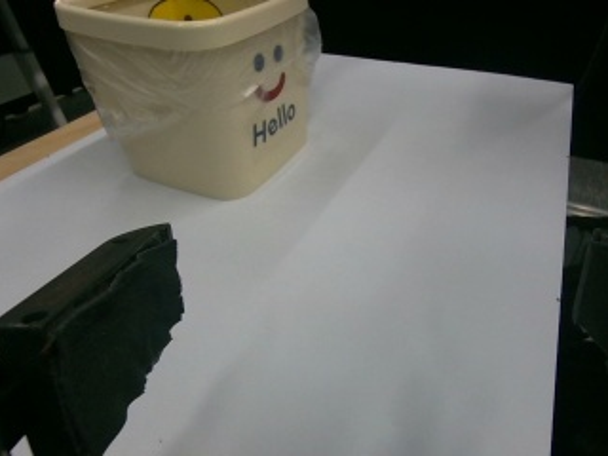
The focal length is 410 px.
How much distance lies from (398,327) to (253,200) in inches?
7.04

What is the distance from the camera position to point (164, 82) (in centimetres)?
31.5

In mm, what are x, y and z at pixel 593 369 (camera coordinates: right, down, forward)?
(165, 81, 221)

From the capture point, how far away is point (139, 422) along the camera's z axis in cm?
22.2

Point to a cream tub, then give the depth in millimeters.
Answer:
(198, 105), 318 millimeters

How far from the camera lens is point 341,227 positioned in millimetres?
333

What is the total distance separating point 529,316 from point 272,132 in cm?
25.5

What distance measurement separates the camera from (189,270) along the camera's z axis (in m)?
0.308

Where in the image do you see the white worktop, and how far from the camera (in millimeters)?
[390, 247], 310 millimeters

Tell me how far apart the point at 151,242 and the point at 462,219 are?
0.292 metres

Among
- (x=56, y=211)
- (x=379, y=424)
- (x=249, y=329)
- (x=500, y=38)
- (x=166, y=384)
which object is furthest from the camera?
(x=500, y=38)

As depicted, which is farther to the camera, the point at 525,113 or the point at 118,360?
the point at 525,113

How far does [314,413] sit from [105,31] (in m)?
0.295

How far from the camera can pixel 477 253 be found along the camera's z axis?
29.8 centimetres

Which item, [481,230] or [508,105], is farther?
[508,105]

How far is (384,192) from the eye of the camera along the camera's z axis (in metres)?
0.366

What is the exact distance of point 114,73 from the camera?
1.083 feet

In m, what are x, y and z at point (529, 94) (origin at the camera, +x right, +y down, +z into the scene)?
(0.295, -0.176, 0.515)

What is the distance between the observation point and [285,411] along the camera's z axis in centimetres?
21.9
